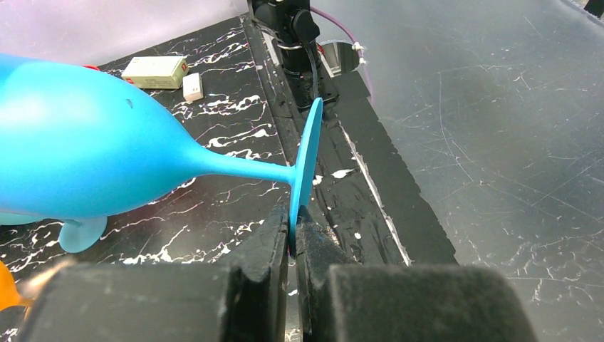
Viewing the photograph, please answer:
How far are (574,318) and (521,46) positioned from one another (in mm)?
400

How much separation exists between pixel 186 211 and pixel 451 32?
524 mm

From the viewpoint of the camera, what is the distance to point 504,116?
0.420 meters

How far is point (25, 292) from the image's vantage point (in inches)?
16.32

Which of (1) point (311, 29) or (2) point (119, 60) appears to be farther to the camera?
(2) point (119, 60)

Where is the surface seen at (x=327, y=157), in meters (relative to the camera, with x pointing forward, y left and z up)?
(0.442, -0.044, 0.024)

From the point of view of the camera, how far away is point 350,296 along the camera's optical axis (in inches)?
1.22

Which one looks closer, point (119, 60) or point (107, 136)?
point (107, 136)

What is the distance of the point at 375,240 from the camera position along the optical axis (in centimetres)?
36.6

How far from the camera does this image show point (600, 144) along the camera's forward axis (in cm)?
37.6

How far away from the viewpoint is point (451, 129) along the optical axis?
0.424 metres

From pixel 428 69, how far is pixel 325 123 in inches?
7.49

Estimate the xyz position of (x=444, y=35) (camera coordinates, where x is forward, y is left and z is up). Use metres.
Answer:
(0.525, -0.255, 0.239)

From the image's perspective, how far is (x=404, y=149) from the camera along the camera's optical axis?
1.383 ft

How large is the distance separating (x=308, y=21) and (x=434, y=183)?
0.281 meters

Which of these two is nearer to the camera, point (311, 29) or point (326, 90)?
point (311, 29)

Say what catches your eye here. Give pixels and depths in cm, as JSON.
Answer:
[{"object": "small pale boxes", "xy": [153, 71], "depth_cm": 56.4}]

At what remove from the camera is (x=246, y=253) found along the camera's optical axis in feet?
0.282
